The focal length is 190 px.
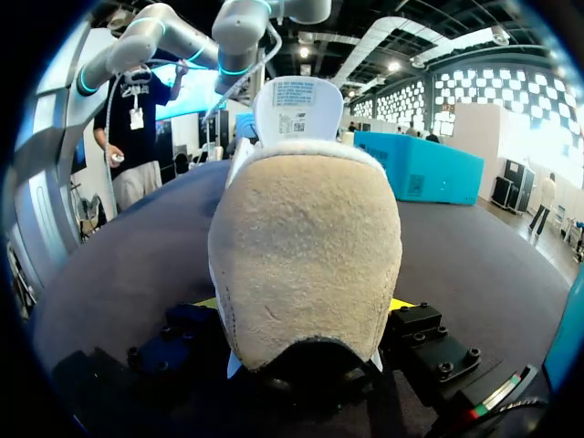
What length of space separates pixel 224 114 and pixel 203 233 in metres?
5.251

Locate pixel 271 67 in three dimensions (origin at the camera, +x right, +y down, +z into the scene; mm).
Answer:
(-1186, -5599, 5072)

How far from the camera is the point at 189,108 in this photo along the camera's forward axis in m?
1.384

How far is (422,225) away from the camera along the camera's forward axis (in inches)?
10.84

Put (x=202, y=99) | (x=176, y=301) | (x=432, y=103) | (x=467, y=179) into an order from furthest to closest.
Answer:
1. (x=432, y=103)
2. (x=202, y=99)
3. (x=467, y=179)
4. (x=176, y=301)

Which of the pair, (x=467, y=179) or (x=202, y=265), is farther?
(x=467, y=179)

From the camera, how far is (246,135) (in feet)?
8.824

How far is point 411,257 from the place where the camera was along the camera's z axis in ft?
0.662

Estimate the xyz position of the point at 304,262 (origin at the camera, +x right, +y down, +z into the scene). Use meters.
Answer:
(0.000, 0.011, 0.057)

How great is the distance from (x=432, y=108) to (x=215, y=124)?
6558mm

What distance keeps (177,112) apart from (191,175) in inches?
58.55

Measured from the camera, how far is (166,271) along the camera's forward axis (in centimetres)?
16.4

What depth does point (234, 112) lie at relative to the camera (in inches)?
178.69

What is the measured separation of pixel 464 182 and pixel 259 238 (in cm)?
53.4

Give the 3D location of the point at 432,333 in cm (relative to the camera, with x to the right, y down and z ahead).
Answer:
(5.7, 4.9, 6.1)

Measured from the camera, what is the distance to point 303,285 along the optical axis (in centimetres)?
5.6

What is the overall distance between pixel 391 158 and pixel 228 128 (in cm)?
512.2

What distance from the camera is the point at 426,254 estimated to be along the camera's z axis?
8.17 inches

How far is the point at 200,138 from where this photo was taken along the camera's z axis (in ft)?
12.489

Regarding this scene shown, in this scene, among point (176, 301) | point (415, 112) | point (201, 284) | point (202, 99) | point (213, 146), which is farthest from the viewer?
point (415, 112)

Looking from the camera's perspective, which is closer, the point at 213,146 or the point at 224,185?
the point at 224,185

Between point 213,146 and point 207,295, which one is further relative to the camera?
point 213,146

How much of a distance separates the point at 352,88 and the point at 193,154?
6207mm
